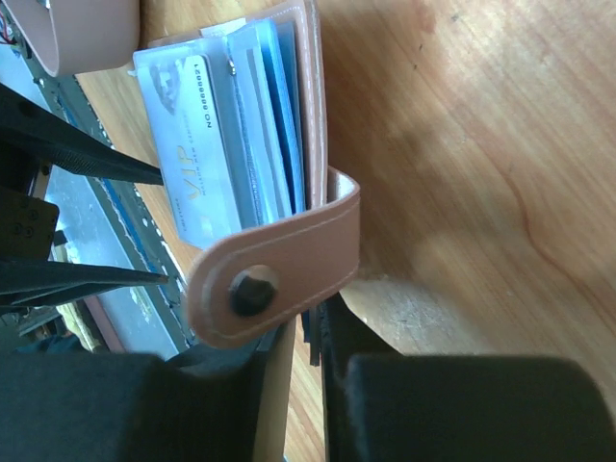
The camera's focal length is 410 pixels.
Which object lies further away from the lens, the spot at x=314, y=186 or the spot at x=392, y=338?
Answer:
The spot at x=392, y=338
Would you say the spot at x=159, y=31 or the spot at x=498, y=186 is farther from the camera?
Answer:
The spot at x=159, y=31
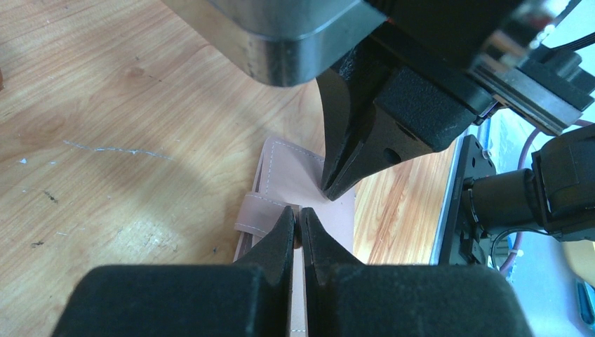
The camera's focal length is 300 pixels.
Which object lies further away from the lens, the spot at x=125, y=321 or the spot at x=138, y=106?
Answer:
The spot at x=138, y=106
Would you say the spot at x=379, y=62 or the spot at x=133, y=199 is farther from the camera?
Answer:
The spot at x=133, y=199
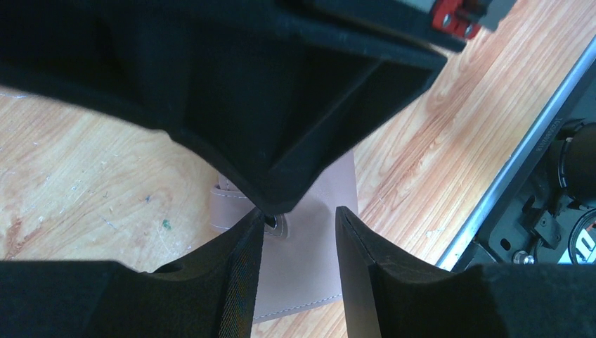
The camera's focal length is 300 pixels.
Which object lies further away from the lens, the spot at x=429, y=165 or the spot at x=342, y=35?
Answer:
The spot at x=429, y=165
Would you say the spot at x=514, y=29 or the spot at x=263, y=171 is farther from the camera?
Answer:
The spot at x=514, y=29
